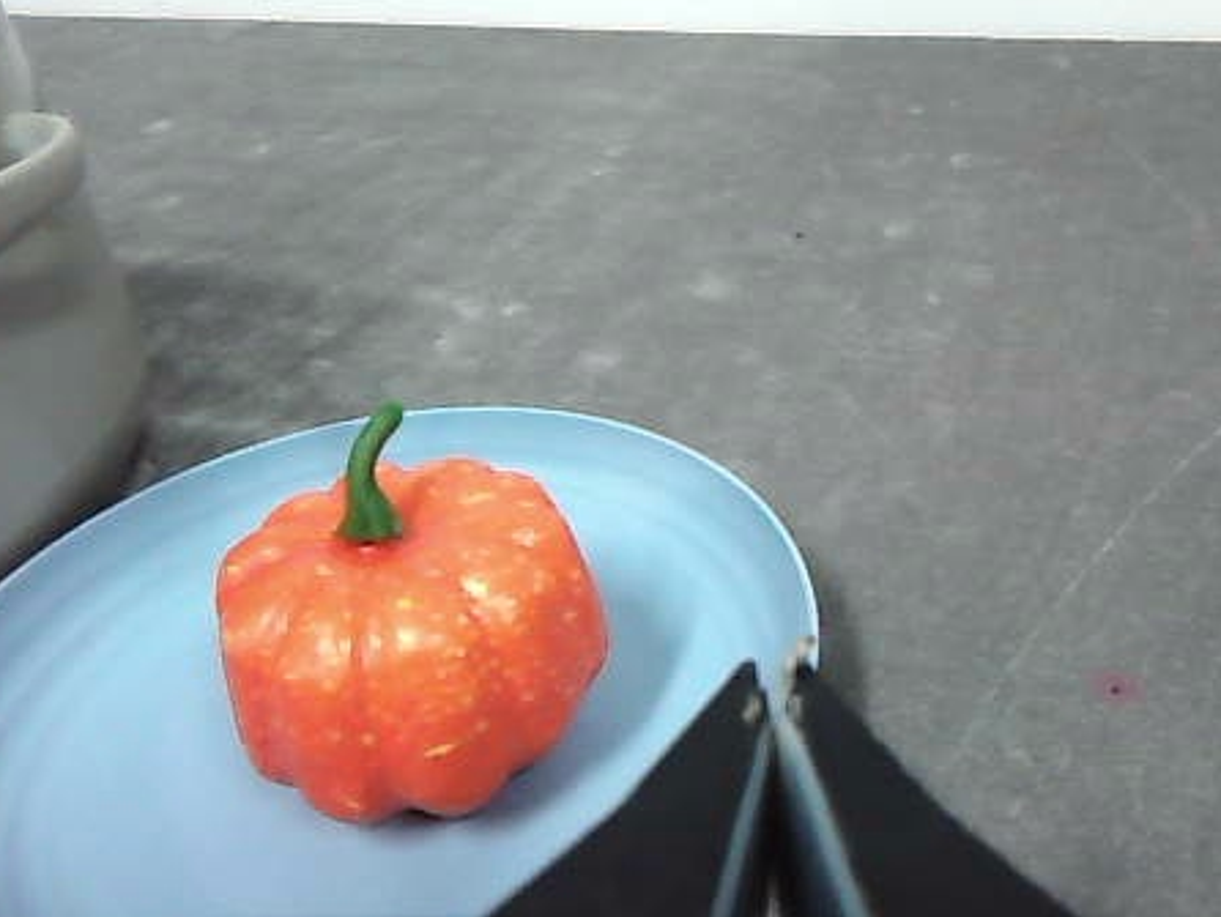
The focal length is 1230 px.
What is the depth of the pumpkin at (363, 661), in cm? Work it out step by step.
Physical size ≈ 7.5 cm
Edges: (237, 710), (592, 573)
Size in the image = √((592 − 237)² + (710 − 573)²) = 381 px
Depth = focal length × physical size / size in the image = 1230 × 7.5 / 381 = 24.2 cm
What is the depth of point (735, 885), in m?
0.093
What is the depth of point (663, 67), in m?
0.707
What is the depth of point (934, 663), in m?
0.300
